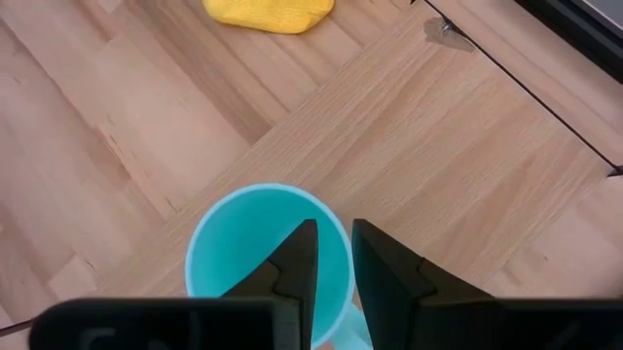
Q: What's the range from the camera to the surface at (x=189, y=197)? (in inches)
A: 12.5 in
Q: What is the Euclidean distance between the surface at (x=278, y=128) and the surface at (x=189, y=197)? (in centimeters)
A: 11.9 cm
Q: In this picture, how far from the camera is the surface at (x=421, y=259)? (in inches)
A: 3.0 in
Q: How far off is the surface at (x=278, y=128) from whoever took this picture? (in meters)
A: 0.279 m
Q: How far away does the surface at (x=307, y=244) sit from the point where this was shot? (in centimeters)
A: 8.4 cm
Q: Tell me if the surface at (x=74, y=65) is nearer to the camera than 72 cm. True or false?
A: true
